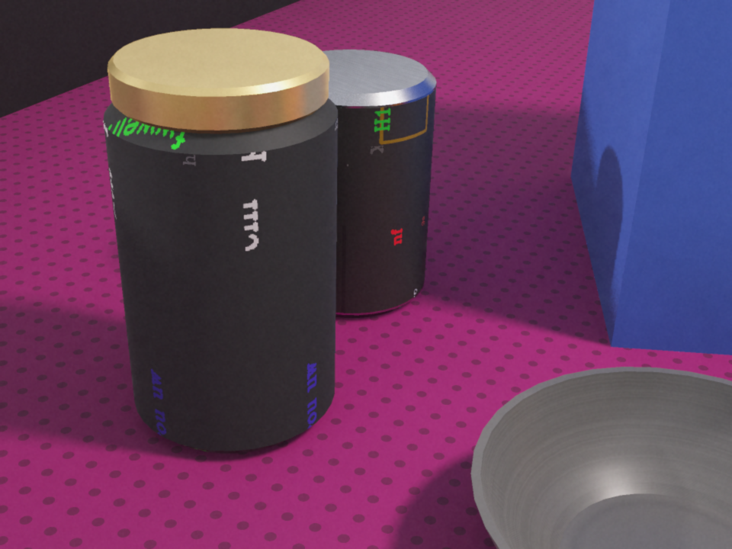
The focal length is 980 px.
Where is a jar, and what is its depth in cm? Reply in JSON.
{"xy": [226, 232], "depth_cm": 32.2}
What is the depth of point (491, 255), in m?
0.522
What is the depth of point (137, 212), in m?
0.328
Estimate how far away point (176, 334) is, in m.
0.344
